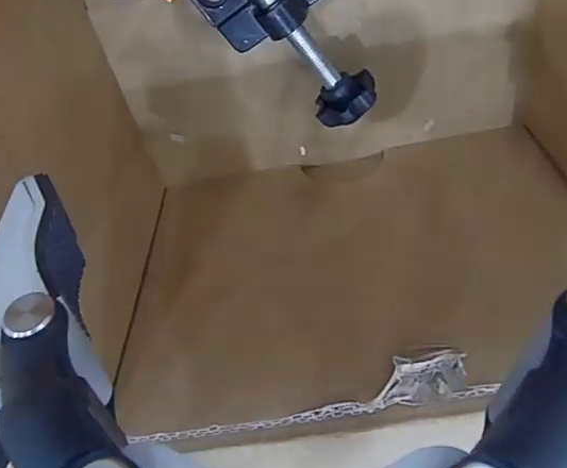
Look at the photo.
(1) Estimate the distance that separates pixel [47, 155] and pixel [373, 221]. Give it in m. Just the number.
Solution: 0.14
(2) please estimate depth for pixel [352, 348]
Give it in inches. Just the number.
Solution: 8
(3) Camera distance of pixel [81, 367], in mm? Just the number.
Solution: 86
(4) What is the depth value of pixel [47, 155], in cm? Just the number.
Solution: 20
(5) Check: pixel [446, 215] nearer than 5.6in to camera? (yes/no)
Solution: no
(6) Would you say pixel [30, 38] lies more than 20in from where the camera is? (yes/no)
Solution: no
